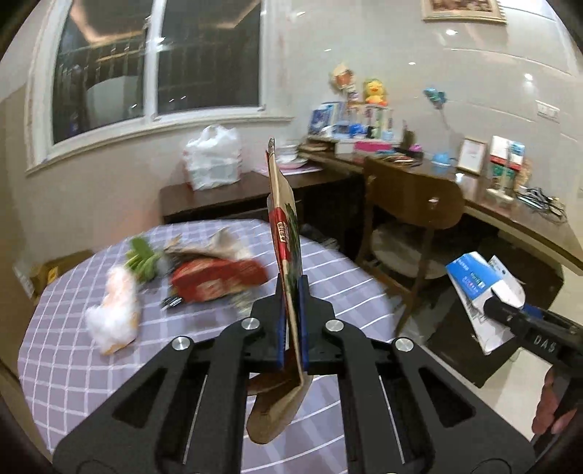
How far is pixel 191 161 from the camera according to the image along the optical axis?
2.900ft

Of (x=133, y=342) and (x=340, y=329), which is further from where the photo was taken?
(x=133, y=342)

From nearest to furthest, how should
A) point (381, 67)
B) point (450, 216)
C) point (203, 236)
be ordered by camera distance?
point (203, 236) → point (450, 216) → point (381, 67)

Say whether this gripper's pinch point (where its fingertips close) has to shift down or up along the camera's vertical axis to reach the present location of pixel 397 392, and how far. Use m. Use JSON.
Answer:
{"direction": "down", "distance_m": 0.018}

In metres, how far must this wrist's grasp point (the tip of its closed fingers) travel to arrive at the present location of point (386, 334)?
0.176

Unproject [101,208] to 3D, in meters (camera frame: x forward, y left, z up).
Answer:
(0.854, 0.994, 0.085)

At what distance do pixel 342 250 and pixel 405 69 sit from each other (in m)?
1.387

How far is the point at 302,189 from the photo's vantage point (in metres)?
0.973

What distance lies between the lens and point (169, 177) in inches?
39.93

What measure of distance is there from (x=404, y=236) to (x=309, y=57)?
121.7 centimetres

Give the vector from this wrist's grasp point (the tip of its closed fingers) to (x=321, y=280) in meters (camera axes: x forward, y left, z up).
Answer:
(0.192, -0.042, -0.047)

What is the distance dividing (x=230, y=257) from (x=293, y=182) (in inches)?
30.31

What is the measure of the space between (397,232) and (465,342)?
2.142 ft

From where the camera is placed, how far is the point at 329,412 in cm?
14.6

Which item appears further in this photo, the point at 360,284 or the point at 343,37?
the point at 343,37

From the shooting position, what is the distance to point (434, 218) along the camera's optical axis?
0.611m

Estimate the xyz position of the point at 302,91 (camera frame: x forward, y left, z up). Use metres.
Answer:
(1.227, -0.060, 0.830)

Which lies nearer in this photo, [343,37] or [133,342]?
[133,342]

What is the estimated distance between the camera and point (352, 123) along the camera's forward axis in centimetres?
121.4

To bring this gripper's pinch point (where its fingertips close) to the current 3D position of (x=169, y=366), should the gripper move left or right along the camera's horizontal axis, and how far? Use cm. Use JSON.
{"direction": "left", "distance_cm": 3.8}

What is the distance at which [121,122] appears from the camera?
0.856m

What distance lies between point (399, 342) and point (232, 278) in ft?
0.734

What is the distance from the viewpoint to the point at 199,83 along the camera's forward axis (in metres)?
0.985

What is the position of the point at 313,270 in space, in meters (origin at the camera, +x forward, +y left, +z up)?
(0.344, -0.032, -0.071)

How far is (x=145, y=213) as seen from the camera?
1004 mm

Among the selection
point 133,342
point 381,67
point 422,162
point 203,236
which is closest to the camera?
point 133,342

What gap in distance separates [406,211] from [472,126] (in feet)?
3.042
